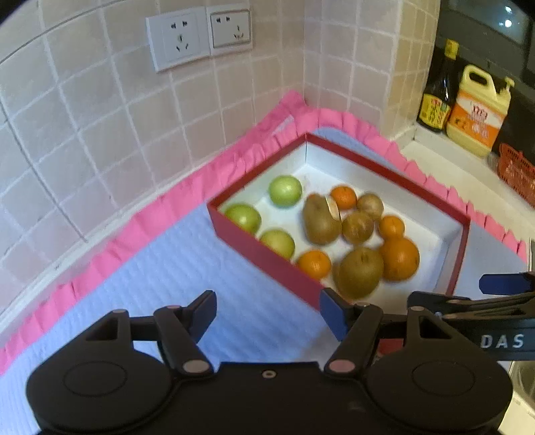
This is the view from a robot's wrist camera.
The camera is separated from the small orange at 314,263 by 28.7 centimetres.
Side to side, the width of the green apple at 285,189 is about 4.8 centimetres.
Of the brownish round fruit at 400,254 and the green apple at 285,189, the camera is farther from the green apple.
